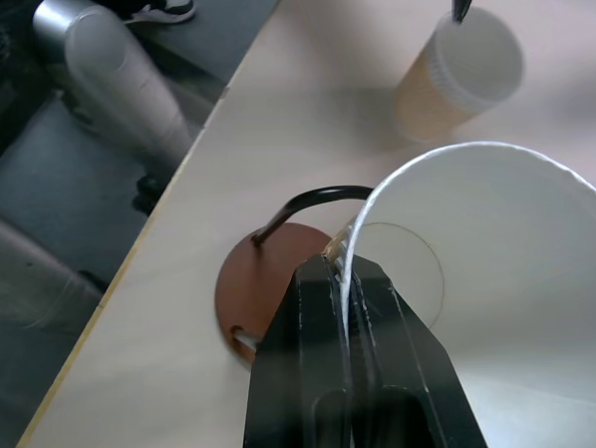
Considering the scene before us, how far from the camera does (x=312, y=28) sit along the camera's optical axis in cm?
34.4

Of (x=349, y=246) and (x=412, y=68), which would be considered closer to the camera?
(x=349, y=246)

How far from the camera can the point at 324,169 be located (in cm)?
31.7

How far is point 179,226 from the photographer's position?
278mm

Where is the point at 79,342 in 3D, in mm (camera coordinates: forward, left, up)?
(249, 141, -77)

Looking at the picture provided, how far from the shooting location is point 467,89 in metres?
0.272

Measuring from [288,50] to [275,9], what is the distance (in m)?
0.041

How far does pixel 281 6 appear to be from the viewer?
341mm

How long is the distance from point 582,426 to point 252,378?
3.52 inches

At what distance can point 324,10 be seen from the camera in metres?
0.352

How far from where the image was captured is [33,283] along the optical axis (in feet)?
1.402

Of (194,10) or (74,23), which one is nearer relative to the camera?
(74,23)

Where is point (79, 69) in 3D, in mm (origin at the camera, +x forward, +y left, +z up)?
(371, 209, 147)

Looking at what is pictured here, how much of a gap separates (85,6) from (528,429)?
45.5 cm

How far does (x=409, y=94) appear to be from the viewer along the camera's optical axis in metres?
0.298

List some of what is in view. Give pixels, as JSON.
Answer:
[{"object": "held paper cup", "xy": [499, 289]}]

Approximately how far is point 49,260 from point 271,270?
1.044 feet

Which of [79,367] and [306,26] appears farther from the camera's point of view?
[306,26]
